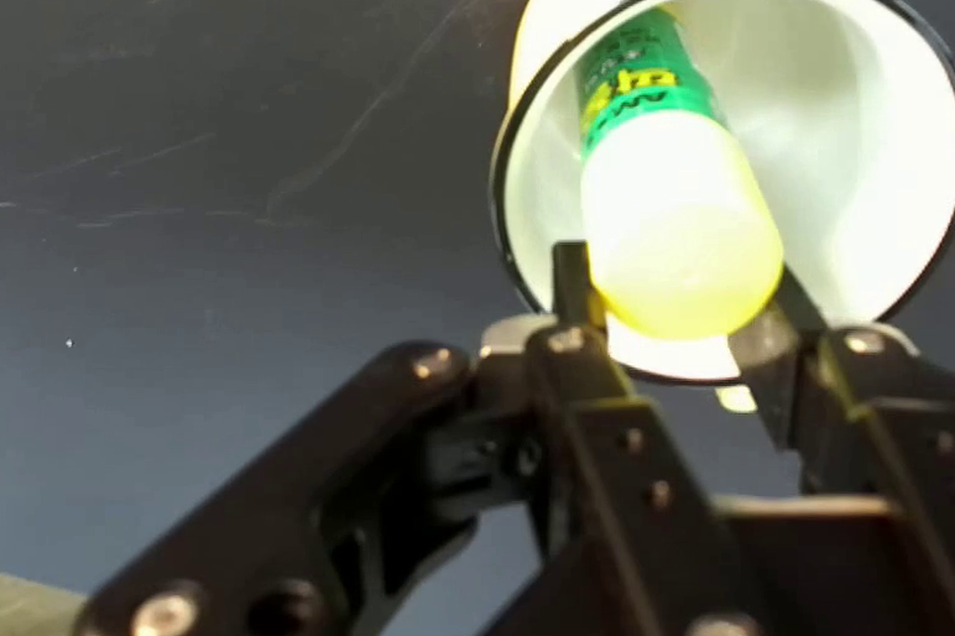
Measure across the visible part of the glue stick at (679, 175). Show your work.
Actual size ~ 3.0 cm
Edges: (583, 218), (741, 148)
Size in pixels = sqrt((741 - 583)**2 + (218 - 148)**2) = 173 px
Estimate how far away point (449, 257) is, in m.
0.293
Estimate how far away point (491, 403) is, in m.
0.121
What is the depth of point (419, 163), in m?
0.277
